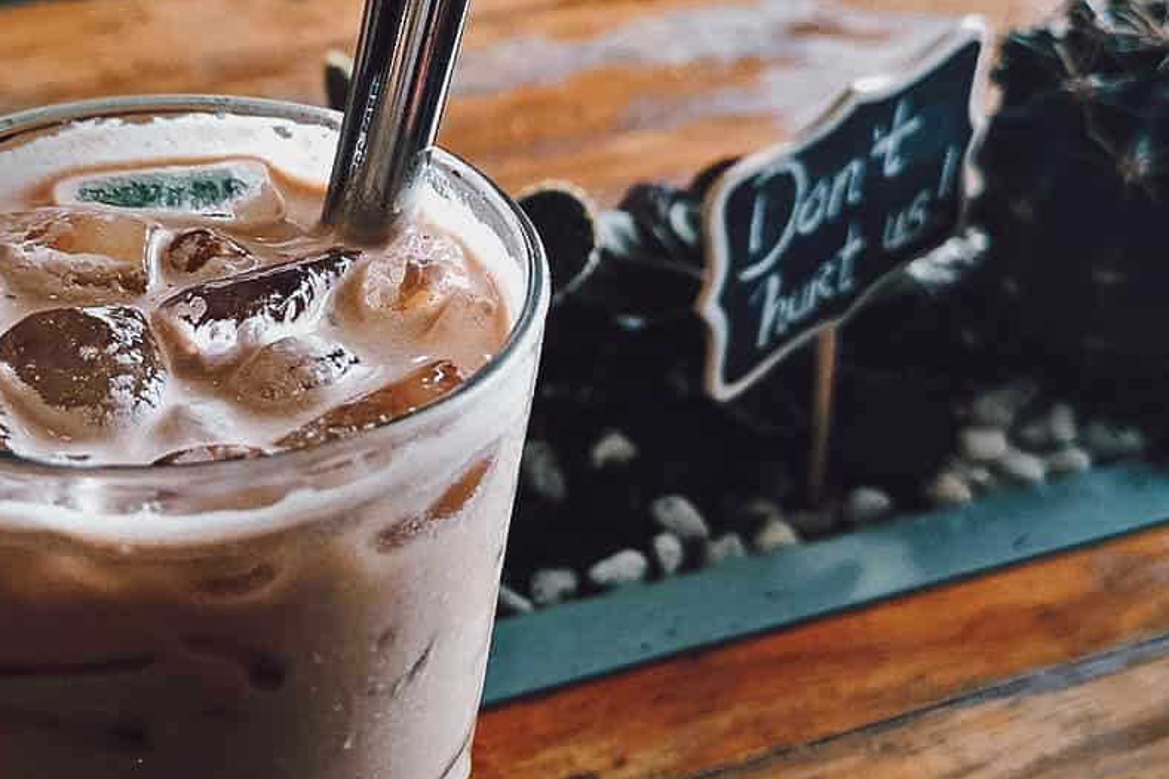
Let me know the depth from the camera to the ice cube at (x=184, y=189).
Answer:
34.9 cm
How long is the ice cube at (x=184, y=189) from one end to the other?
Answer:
2.9 cm
